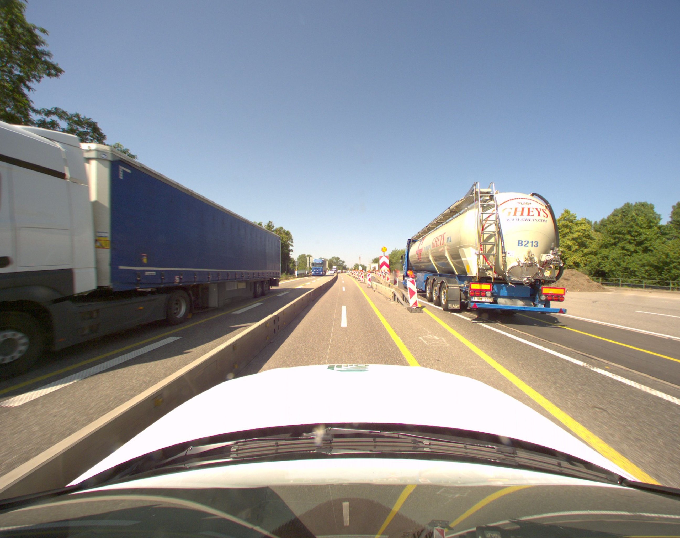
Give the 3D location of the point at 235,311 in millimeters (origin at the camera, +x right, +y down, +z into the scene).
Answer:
(-4081, 1636, 9510)

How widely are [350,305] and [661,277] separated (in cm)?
3497

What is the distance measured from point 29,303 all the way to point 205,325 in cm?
363

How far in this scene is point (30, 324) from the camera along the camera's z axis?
12.6 ft

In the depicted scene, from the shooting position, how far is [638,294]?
684 inches

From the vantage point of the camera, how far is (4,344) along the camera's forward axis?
3650mm

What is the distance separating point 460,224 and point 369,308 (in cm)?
445

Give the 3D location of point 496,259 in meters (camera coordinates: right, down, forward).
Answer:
(3.84, -0.21, 6.43)

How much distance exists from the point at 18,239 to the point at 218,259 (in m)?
5.77

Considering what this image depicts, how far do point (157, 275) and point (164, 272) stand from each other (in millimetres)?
231

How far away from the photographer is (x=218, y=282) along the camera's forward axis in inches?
376

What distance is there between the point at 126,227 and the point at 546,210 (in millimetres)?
9465

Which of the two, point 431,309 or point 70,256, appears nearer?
point 70,256

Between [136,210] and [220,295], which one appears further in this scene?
[220,295]

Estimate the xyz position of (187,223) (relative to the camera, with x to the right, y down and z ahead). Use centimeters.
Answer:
(-470, -129, 762)

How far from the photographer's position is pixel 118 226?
5.36m

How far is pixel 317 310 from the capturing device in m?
9.58

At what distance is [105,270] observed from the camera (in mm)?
5059

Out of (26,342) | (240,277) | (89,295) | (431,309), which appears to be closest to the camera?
(26,342)

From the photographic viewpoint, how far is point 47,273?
13.4 feet

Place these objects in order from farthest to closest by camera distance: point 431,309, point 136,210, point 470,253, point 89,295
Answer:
point 431,309
point 470,253
point 136,210
point 89,295

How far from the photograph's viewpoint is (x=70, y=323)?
14.5 ft

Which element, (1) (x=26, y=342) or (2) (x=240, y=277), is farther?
(2) (x=240, y=277)
